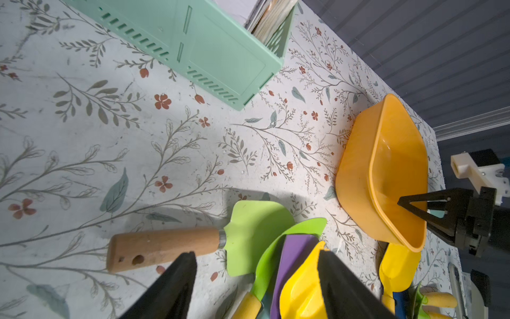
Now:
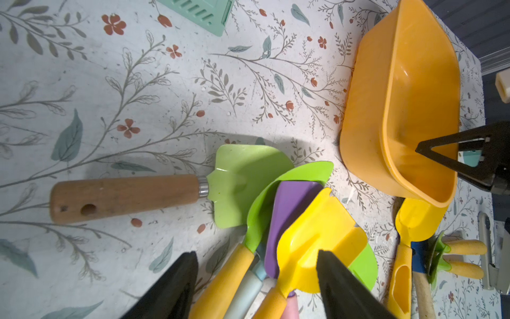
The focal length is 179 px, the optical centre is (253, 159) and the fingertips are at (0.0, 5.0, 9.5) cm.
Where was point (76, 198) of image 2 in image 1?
[130, 250]
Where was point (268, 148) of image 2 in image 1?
[274, 204]
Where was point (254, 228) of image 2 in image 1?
[262, 278]
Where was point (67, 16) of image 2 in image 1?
[129, 95]
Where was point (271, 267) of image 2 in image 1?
[274, 316]
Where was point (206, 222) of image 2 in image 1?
[218, 270]
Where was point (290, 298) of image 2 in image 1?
out of view
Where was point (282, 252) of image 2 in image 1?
[284, 301]
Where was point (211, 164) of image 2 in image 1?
[226, 216]
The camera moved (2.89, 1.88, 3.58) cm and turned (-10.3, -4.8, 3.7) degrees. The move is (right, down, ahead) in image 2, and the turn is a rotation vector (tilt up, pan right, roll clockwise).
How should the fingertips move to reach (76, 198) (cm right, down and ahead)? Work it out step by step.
Match in image 1: (130, 250)
Lens distortion: small
With the camera's turn undone = (130, 250) rotated by (10.3, 4.8, -3.7) degrees = (163, 215)
Shift in x = 163 - 76 = 87 px
Pixels from centre = 163 - 253 = -90 px
Depth = (focal length × move right - pixels from centre × move ahead) / shift = (179 × 2.89 - (-90) × 3.58) / 87 = (517.31 - (-322.2)) / 87 = 839.51 / 87 = 9.6 cm
Right of the camera = (x - centre x) × depth / focal length = (76 - 253) × 9.6 / 179 = -9.5 cm
Down from the camera = (y - centre y) × depth / focal length = (198 - 159) × 9.6 / 179 = 2.1 cm
Offset = (right, down, depth) - fingertips = (-9.5, 2.1, 9.6) - (0.0, 5.0, 9.5) = (-9.5, -2.9, 0.1) cm
Between the fingers? no
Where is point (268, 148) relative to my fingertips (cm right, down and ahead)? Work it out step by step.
Match in image 1: (274, 204)
Lens distortion: small
With the camera's turn undone = (274, 204) rotated by (10.3, 4.8, -3.7) degrees = (290, 169)
Shift in x = 290 - 268 = 22 px
Pixels from centre = 290 - 253 = 37 px
Depth = (focal length × move right - pixels from centre × move ahead) / shift = (179 × 2.89 - 37 × 3.58) / 22 = (517.31 - 132.46) / 22 = 384.85 / 22 = 17.5 cm
Right of the camera = (x - centre x) × depth / focal length = (268 - 253) × 17.5 / 179 = 1.5 cm
Down from the camera = (y - centre y) × depth / focal length = (148 - 159) × 17.5 / 179 = -1.1 cm
Offset = (right, down, depth) - fingertips = (1.5, -1.1, 17.5) - (0.0, 5.0, 9.5) = (1.5, -6.1, 8.0) cm
Between the fingers? no
